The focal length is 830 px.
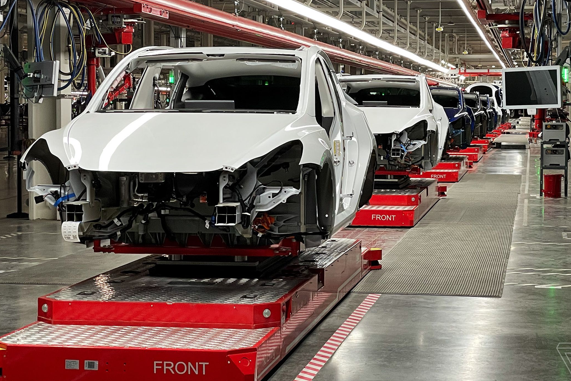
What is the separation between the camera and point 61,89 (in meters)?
9.62

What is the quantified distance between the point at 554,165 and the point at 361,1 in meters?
6.84

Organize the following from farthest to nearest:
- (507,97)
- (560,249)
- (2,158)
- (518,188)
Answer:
1. (2,158)
2. (518,188)
3. (507,97)
4. (560,249)

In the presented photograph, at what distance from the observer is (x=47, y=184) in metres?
4.90

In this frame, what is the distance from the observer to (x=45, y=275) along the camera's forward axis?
7189mm

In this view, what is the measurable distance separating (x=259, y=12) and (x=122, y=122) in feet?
54.9

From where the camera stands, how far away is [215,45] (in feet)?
101

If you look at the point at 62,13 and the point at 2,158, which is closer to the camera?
the point at 62,13

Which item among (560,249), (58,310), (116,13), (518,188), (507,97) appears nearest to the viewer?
(58,310)

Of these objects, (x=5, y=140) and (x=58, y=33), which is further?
(x=5, y=140)

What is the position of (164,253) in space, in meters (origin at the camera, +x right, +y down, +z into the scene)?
(-0.77, 0.39, 5.24)

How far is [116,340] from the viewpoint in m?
4.27

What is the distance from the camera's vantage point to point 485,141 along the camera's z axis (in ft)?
84.6

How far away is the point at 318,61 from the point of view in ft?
19.5

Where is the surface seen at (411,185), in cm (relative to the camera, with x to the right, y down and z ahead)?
(185, -7, 1209)

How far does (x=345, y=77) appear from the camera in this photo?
11.3 m

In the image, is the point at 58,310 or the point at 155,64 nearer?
the point at 58,310

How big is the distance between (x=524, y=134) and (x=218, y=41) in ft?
52.1

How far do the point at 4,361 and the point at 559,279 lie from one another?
4.66 meters

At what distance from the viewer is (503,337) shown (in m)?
5.11

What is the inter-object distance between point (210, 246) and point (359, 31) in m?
10.2

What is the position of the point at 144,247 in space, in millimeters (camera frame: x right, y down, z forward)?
(-890, 357, 5229)

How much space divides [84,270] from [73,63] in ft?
11.1
